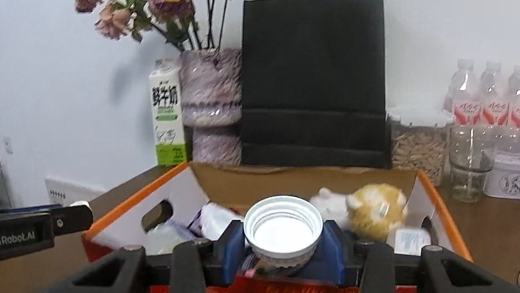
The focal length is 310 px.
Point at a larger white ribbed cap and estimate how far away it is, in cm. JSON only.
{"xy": [283, 229], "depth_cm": 14.9}
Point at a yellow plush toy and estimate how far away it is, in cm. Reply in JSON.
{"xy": [376, 208], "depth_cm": 28.1}
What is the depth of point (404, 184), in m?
0.397
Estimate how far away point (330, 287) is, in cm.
19.3
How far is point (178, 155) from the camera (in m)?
0.667
